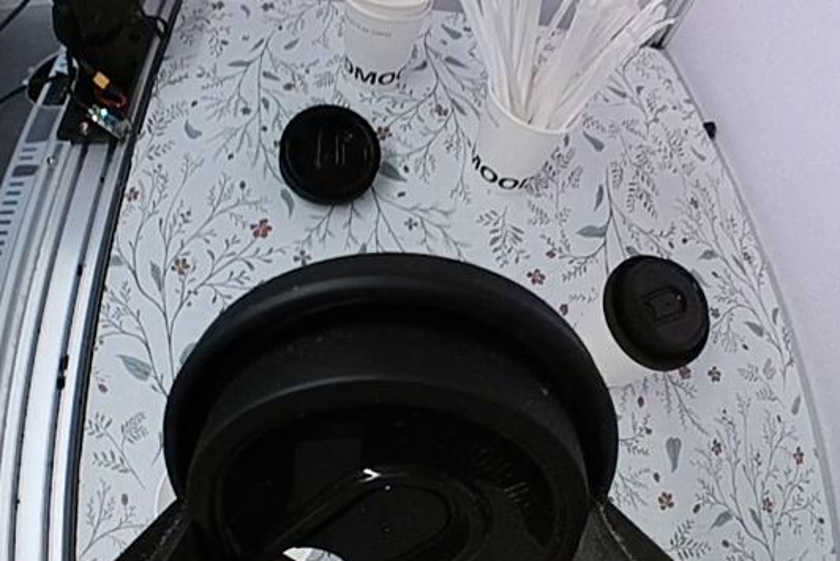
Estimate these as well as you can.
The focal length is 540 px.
Can you estimate how far the black lid at pixel (332,157) is from the white cup at pixel (376,40)?

0.130 meters

What width must the gripper clear to close on the black lid at pixel (332,157)?

0.087 meters

